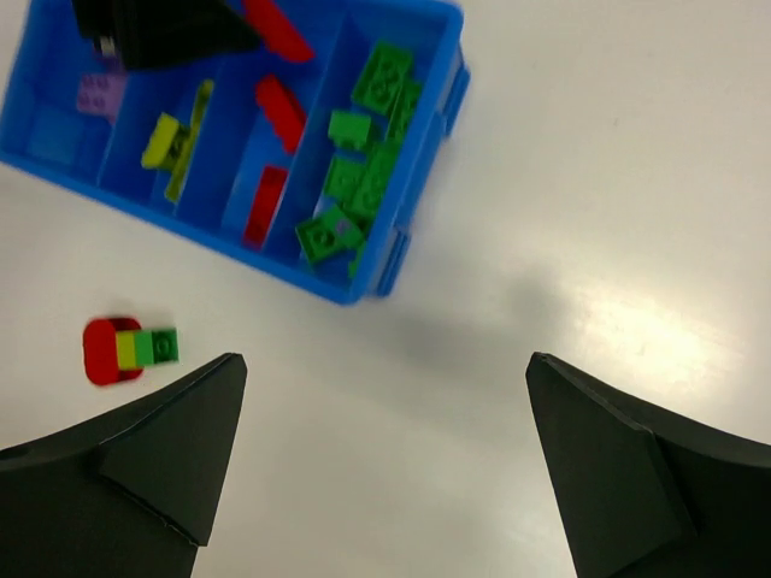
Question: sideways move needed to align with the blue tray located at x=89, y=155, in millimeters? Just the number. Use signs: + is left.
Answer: 286

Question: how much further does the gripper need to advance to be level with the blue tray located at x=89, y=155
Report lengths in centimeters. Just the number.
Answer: 31.7

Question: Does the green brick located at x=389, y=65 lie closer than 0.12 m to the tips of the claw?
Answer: No.

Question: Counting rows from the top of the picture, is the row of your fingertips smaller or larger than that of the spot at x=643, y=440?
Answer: Smaller.

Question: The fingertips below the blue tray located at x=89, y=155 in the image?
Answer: Yes.

